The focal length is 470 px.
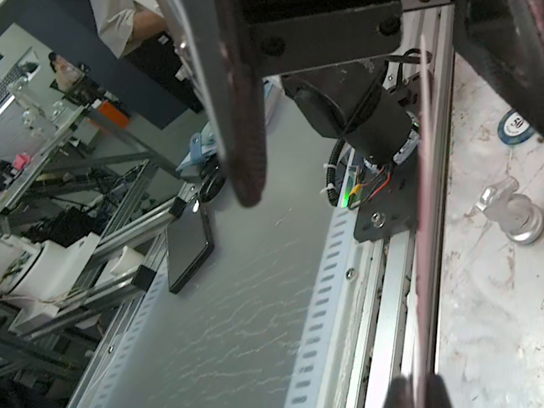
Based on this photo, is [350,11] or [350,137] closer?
[350,11]

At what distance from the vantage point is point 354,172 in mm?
505

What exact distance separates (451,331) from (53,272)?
83.7 cm

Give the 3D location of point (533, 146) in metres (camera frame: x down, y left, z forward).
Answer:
(-0.040, -0.204, 0.329)

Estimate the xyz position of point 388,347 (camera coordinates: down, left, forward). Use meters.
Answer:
(0.099, -0.087, 0.353)

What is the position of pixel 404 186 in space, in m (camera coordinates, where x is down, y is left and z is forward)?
(-0.014, -0.121, 0.419)

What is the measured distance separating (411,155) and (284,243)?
179 mm

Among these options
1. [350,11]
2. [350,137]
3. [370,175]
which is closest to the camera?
[350,11]

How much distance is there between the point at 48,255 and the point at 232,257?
500 mm

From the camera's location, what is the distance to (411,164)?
1.399 feet

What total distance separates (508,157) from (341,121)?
148mm

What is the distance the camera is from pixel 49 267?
1.001 m

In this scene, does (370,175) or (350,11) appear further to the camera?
(370,175)

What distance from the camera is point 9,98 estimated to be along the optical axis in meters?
3.277

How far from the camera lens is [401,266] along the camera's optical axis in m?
0.384

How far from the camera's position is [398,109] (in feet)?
1.439

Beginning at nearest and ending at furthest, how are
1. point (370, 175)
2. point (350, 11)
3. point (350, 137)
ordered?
1. point (350, 11)
2. point (350, 137)
3. point (370, 175)

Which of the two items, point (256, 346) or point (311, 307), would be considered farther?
point (256, 346)

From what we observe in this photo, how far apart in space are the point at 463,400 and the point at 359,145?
0.233 metres

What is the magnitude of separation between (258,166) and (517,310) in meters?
0.249

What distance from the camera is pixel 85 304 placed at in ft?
2.894

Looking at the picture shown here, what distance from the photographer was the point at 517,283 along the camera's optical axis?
287 millimetres

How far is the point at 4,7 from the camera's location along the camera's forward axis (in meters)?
0.838
